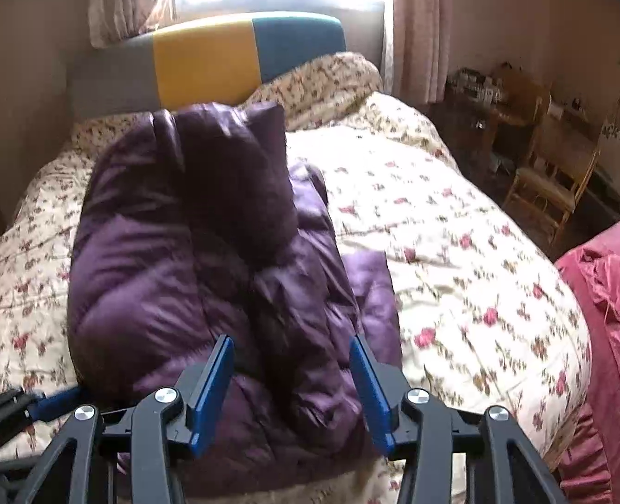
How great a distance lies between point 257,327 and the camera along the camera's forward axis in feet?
0.525

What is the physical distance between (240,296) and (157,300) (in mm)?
50

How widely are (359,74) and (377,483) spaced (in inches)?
46.68

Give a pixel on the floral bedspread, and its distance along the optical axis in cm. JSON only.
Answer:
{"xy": [451, 249], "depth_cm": 33.7}

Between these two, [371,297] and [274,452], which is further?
[371,297]

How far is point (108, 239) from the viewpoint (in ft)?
0.485

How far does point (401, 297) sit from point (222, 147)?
0.220 metres

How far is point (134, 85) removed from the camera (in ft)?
2.484

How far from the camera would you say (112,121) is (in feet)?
2.515

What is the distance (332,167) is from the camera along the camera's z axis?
483 mm

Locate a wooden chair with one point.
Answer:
(554,184)

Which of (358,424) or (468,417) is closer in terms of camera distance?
(468,417)

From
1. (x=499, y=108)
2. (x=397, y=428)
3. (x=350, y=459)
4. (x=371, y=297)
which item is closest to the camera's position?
(x=397, y=428)

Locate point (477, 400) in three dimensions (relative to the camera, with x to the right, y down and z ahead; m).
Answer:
(0.149, 0.125, 0.192)

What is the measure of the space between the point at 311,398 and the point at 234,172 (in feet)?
0.459

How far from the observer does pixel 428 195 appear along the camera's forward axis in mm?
424

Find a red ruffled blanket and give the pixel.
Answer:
[615, 313]

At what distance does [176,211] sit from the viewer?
169 mm

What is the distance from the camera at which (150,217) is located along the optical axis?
0.162 metres

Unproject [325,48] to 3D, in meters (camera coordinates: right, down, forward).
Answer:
(0.081, -0.832, 0.947)
